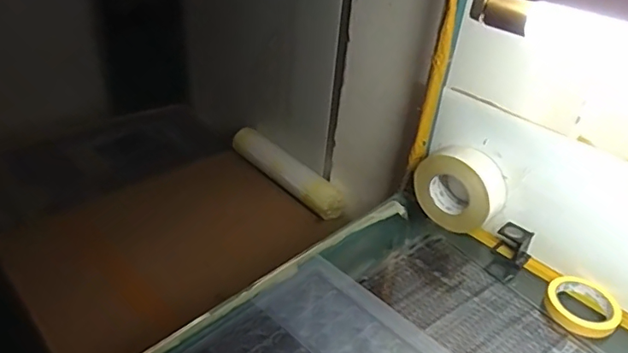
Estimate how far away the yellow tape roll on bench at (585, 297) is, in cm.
75.7
